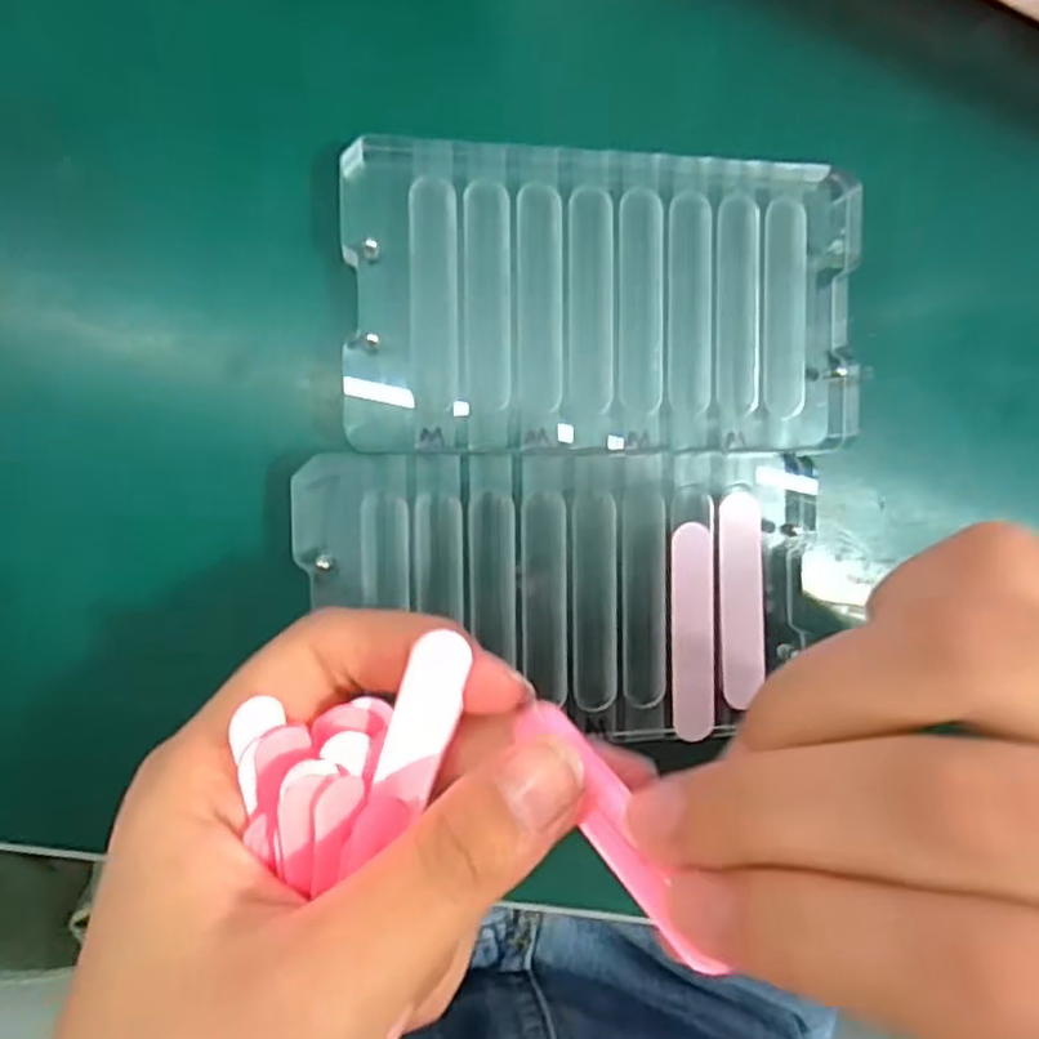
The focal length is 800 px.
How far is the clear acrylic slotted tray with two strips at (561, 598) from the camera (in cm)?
18.4
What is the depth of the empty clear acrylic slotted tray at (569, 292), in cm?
18.9
